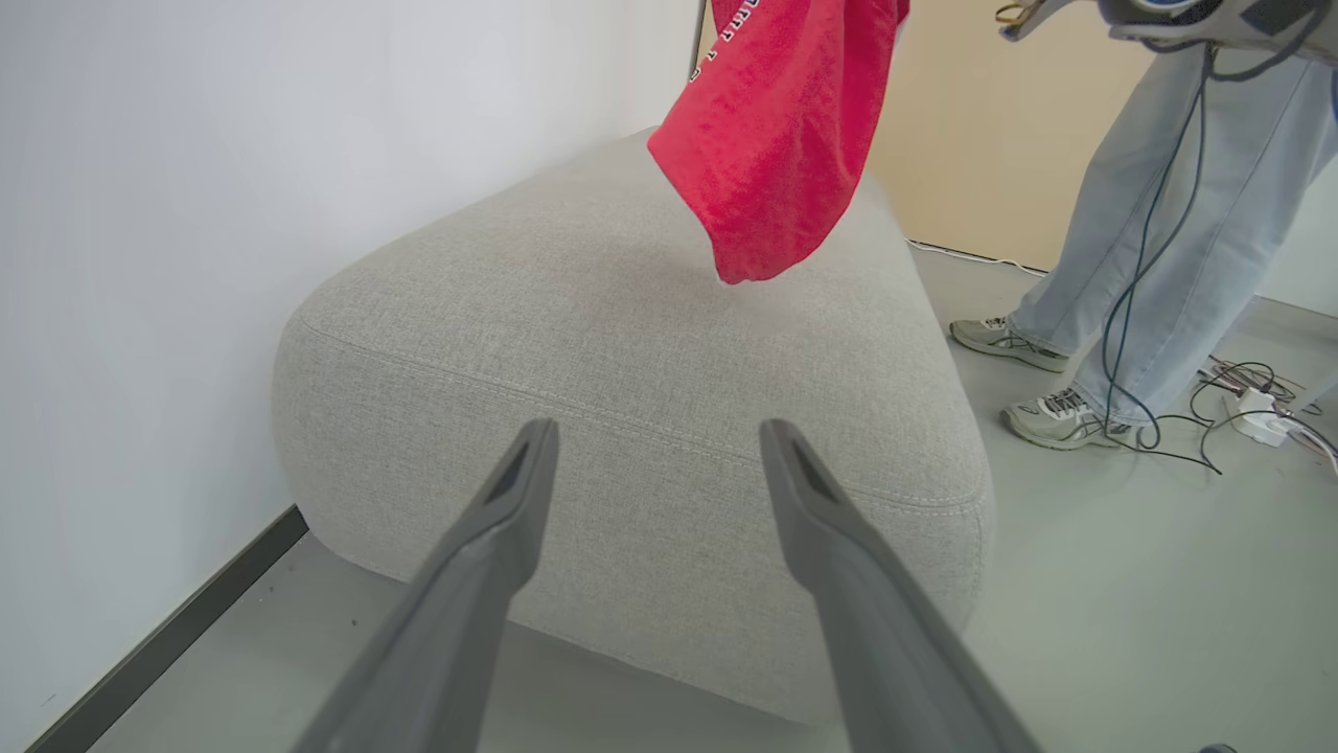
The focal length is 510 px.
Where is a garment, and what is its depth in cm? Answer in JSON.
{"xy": [779, 136], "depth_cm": 25.3}
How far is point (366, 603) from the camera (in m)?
0.51
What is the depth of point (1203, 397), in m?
1.12
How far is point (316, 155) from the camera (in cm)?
44.4
